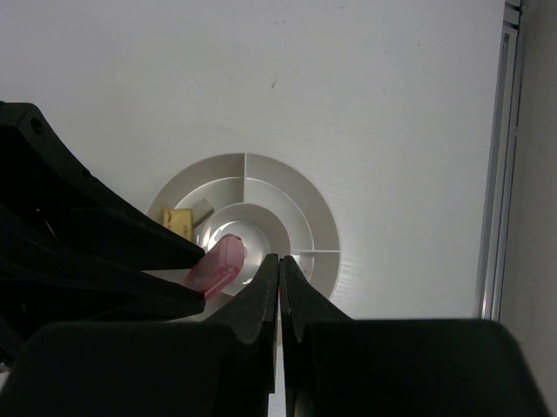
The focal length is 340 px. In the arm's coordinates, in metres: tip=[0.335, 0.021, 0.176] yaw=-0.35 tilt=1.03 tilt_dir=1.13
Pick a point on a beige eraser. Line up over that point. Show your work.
Beige eraser: at (178, 221)
Where the gripper would land: (249, 267)
Offset right in the image ≈ -0.060 m
Offset up in the image ≈ 0.035 m
Image right, in the arm's axes = (cos(yaw), sin(yaw)) = (cos(-0.35), sin(-0.35)) = (0.939, -0.343)
Image up, in the arm's axes = (-sin(yaw), cos(yaw)) = (0.343, 0.939)
Move = offset right × image right + offset up × image up = -0.060 × (0.939, -0.343) + 0.035 × (0.343, 0.939) = (-0.044, 0.053) m
Goal = tip + move = (0.335, 0.021) + (-0.044, 0.053) = (0.291, 0.074) m
Length of the move = √((-0.044)² + 0.053²) = 0.069 m
Lined up already (within 0.02 m)? 0.069 ≥ 0.02, so no
